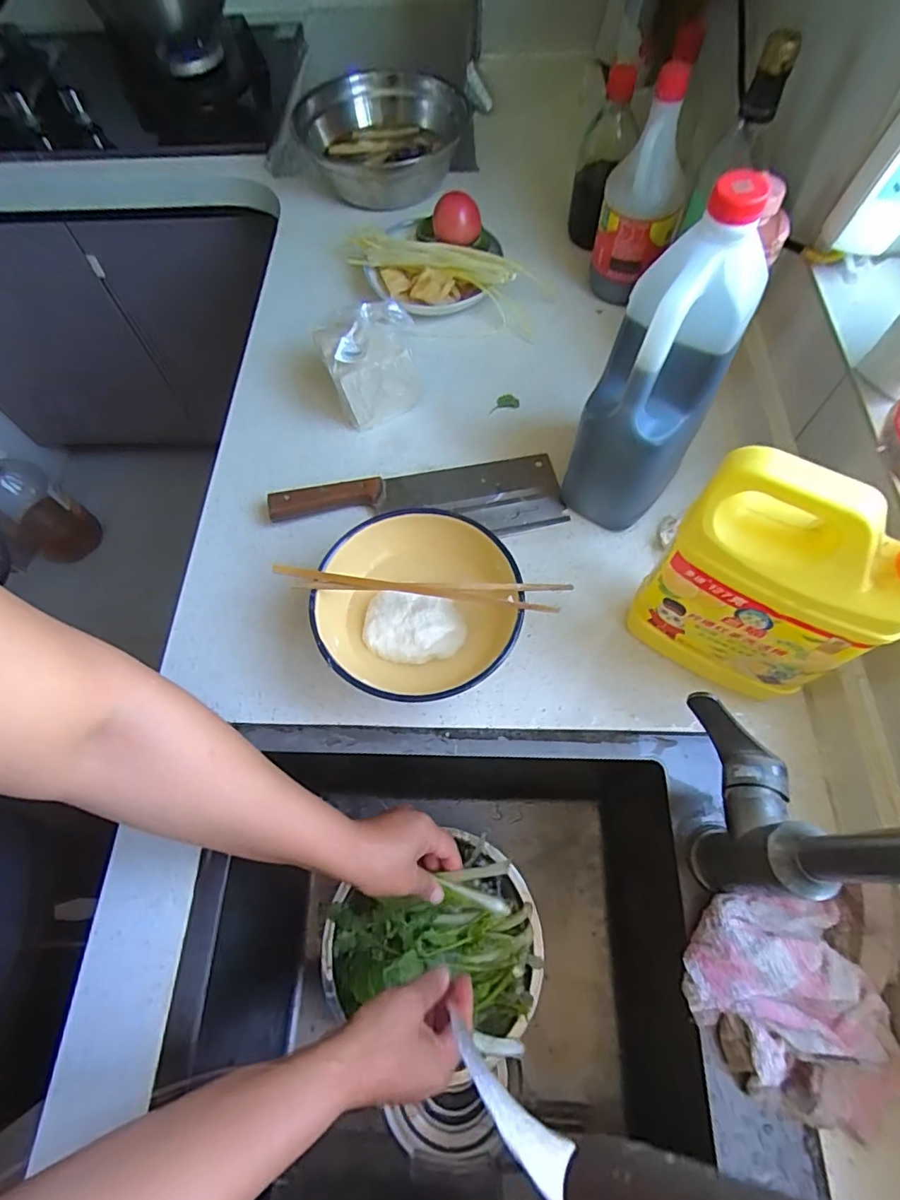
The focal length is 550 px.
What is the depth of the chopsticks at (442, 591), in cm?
44.7
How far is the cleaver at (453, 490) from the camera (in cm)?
55.4
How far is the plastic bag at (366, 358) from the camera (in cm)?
57.9
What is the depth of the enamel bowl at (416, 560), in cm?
47.4
